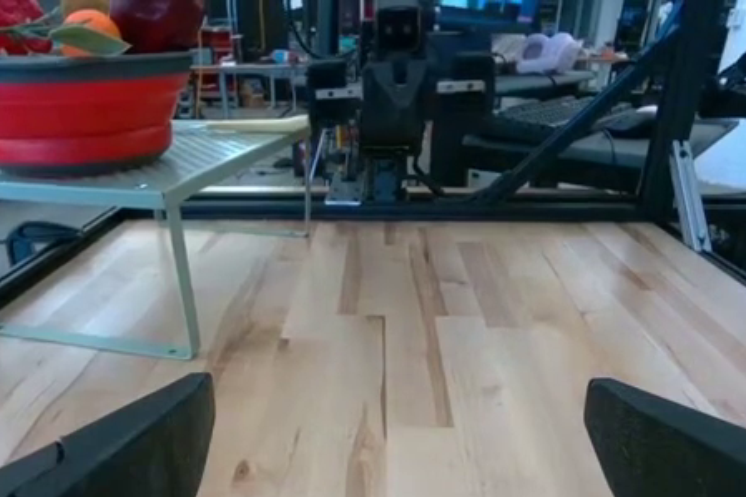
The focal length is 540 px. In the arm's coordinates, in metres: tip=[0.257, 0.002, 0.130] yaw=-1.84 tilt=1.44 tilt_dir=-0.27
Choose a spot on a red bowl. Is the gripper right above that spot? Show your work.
Red bowl: at (67, 117)
Spot straight below the gripper: below the picture
Gap right in the picture ≈ -0.221 m
Gap up in the picture ≈ 0.325 m
Picture right, in the arm's axes = (cos(yaw), sin(yaw)) = (cos(-1.84), sin(-1.84)) = (-0.266, -0.964)
Picture up, in the arm's axes = (-sin(yaw), cos(yaw)) = (0.964, -0.266)
Move = gap right × picture right + gap up × picture up = -0.221 × (-0.266, -0.964) + 0.325 × (0.964, -0.266) = (0.372, 0.127) m
Target = tip + move = (0.257, 0.002) + (0.372, 0.127) = (0.629, 0.129) m
Length of the move = √(0.372² + 0.127²) = 0.393 m
Lined up (within 0.02 m)? 0.393 ≥ 0.02, so no
